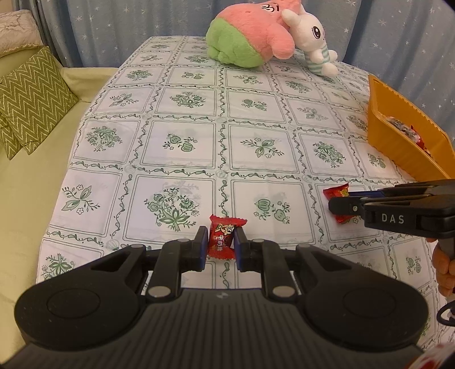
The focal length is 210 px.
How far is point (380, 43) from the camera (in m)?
0.488
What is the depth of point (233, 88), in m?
0.328
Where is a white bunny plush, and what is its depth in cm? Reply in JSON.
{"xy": [305, 27], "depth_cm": 32.2}
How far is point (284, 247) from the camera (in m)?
0.186
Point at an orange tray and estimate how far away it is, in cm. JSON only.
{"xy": [386, 138], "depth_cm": 25.4}
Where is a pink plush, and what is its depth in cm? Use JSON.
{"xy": [259, 22], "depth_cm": 30.0}
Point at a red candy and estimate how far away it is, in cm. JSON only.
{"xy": [221, 228], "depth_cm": 15.1}
